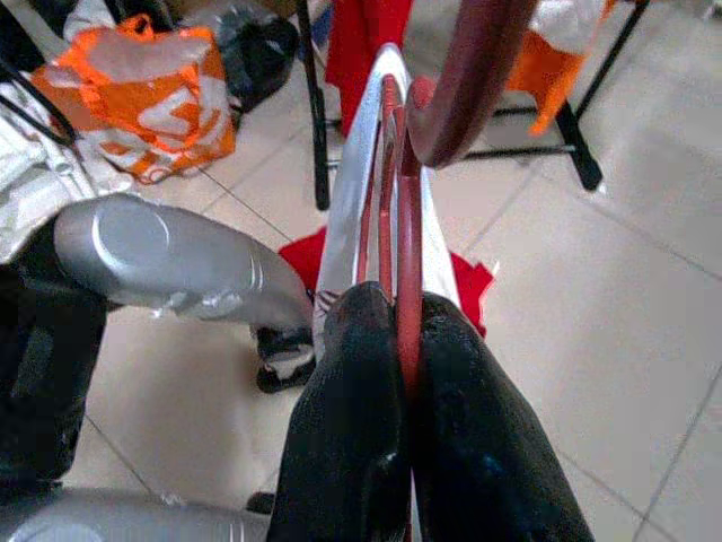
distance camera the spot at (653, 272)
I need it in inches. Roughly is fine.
38 in
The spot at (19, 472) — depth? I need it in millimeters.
277 mm
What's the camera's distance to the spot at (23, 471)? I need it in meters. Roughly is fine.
0.28 m
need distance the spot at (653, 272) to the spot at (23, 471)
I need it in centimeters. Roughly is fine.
110 cm
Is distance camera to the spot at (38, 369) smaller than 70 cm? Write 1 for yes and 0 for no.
1
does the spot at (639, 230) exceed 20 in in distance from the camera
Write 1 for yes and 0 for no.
1
